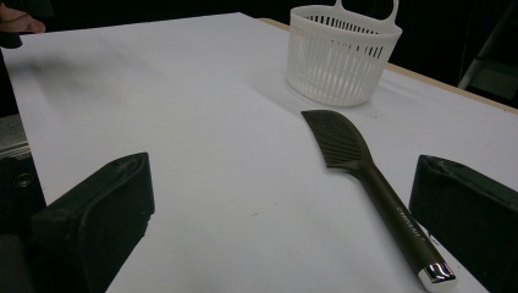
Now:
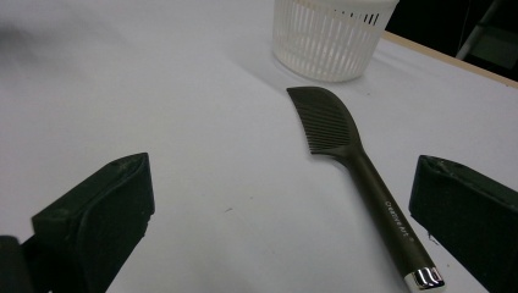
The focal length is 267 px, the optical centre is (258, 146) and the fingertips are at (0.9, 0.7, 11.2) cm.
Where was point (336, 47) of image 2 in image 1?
[345, 76]
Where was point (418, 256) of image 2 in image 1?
[429, 254]
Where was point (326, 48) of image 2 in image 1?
[336, 77]
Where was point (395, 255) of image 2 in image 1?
[407, 254]
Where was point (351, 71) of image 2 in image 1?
[359, 97]
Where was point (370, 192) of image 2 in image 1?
[382, 200]
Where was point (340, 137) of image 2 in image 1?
[352, 153]
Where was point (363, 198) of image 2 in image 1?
[376, 205]
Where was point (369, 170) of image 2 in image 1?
[380, 180]
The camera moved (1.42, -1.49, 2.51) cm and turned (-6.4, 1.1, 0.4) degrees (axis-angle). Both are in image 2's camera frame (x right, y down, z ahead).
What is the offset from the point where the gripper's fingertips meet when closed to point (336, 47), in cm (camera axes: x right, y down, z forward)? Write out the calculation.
In image 1: (345, 76)
Lens distortion: small
With the camera's turn undone = (345, 76) rotated by (6.4, -1.1, -0.4) degrees = (342, 43)
Shift in x = 342 − 336 = 6 px, too small to triangulate
Depth ≈ 27.5 cm
Right of the camera = (x − centre x) × depth ÷ focal length = (336 − 258) × 27.5 ÷ 267 = 8.0 cm
Down from the camera = (y − centre y) × depth ÷ focal length = (47 − 146) × 27.5 ÷ 267 = -10.2 cm
Offset = (right, down, depth) − fingertips = (8.0, -10.2, 27.5) − (0.9, 0.7, 11.2) = (7.1, -10.9, 16.3) cm
Between the fingers? no
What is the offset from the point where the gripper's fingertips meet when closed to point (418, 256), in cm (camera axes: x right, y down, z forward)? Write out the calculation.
In image 1: (429, 254)
Lens distortion: small
With the camera's turn undone = (429, 254) rotated by (6.4, -1.1, -0.4) degrees = (416, 219)
Shift in y = 219 − 256 = -37 px
Pixels from centre = 219 − 146 = 73 px
Depth = (focal length × move down − pixels from centre × move ahead) ÷ shift = (267 × (-1.49) − 73 × 2.51) ÷ (-37) = (-397.83 − 183.23) ÷ (-37) = -581.06 ÷ (-37) = 15.7 cm
Right of the camera ≈ 9.5 cm
Down from the camera ≈ 6.6 cm
Offset = (right, down, depth) − fingertips = (9.5, 6.6, 15.7) − (0.9, 0.7, 11.2) = (8.6, 5.9, 4.5) cm
Between the fingers? no
